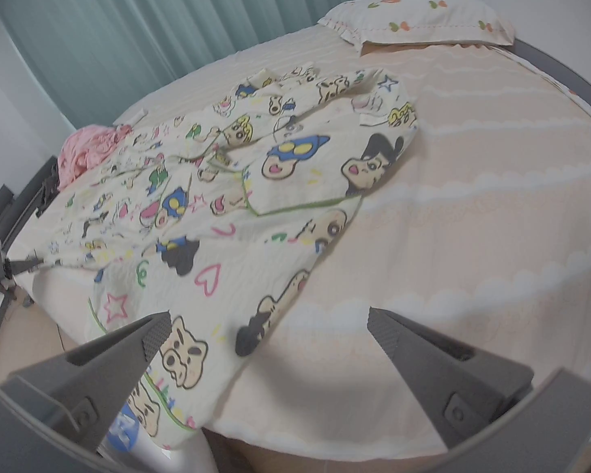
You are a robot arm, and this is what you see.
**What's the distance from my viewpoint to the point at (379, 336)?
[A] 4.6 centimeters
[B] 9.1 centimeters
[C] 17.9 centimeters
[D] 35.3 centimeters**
[B]

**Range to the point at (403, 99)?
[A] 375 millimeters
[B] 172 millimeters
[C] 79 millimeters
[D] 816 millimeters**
[B]

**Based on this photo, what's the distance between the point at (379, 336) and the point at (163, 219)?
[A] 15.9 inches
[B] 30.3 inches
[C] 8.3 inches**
[C]

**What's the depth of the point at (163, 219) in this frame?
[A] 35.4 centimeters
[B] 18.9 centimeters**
[B]

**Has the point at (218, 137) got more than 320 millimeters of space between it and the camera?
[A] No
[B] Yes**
[A]

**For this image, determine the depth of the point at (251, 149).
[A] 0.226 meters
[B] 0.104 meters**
[A]

